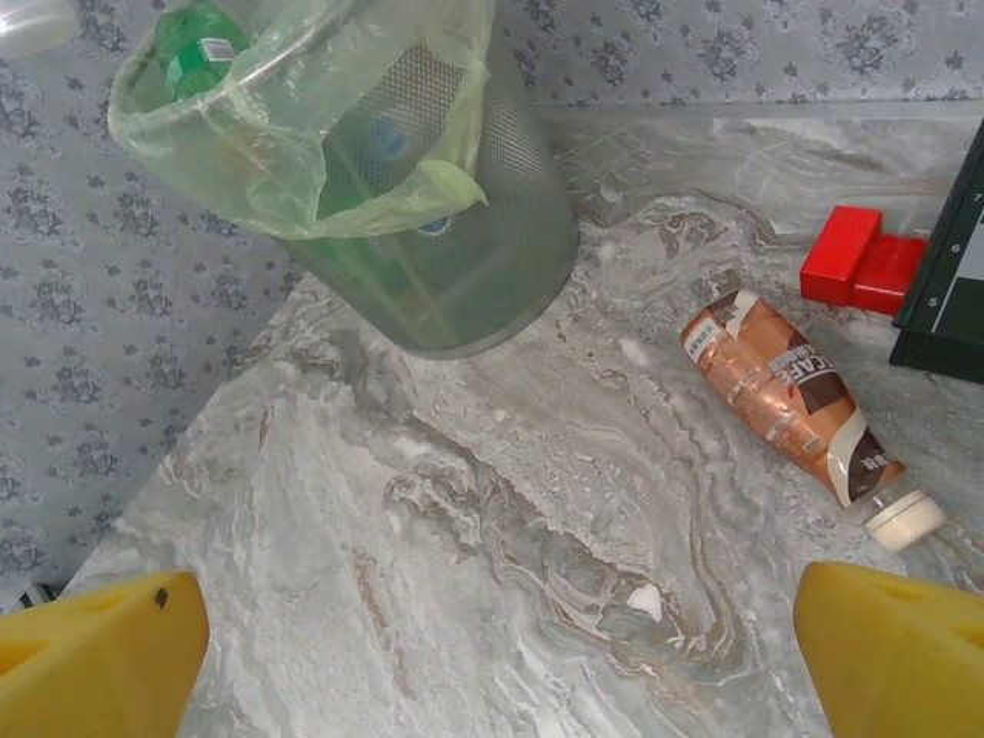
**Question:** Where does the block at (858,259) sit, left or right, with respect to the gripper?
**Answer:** right

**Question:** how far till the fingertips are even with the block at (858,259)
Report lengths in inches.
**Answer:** 11.9

